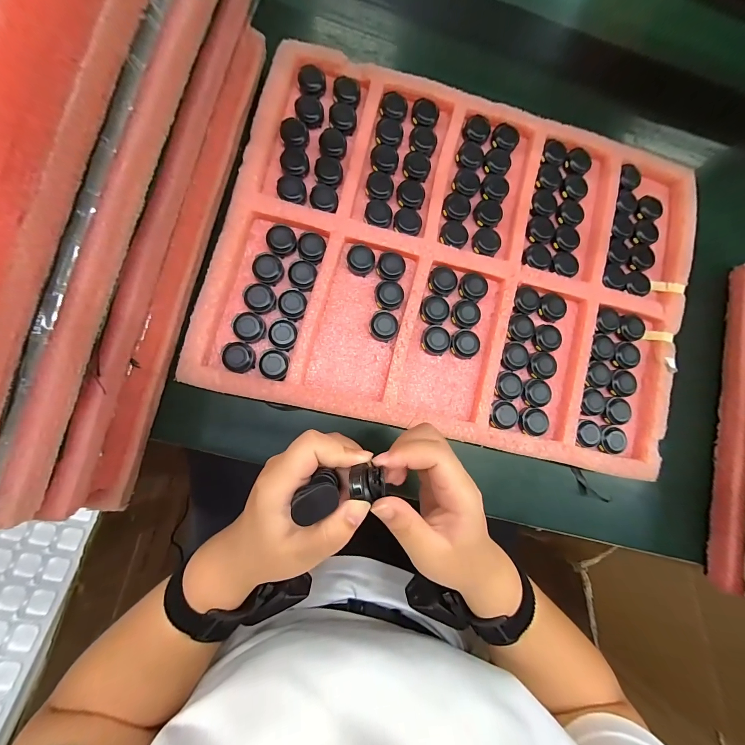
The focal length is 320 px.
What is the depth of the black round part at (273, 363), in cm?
31.0
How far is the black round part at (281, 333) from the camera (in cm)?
31.3
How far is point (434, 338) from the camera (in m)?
0.325
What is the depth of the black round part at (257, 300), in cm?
31.6
